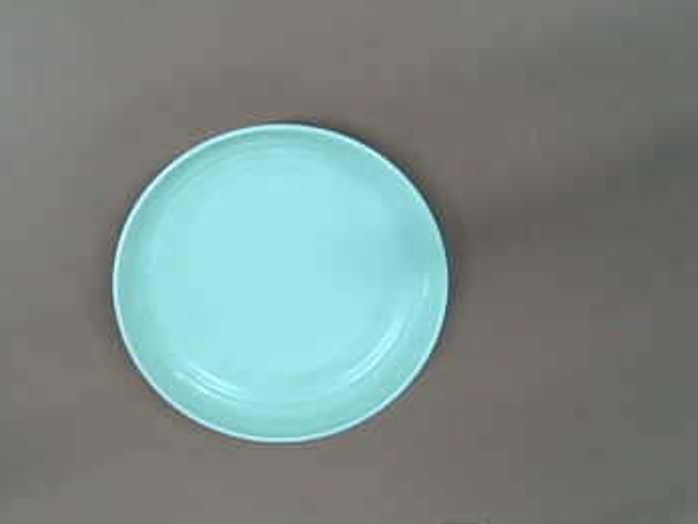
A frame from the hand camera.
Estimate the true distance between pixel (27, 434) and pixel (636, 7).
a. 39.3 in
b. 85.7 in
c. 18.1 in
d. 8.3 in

c

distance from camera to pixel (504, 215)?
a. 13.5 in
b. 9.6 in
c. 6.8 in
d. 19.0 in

d

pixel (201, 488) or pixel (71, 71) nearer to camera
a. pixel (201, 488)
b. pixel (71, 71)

b

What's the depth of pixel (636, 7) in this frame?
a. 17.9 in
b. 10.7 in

a

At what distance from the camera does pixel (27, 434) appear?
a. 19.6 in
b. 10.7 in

a

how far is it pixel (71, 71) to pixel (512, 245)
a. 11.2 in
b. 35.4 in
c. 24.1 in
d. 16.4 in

a

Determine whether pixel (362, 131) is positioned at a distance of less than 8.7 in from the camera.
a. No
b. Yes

a

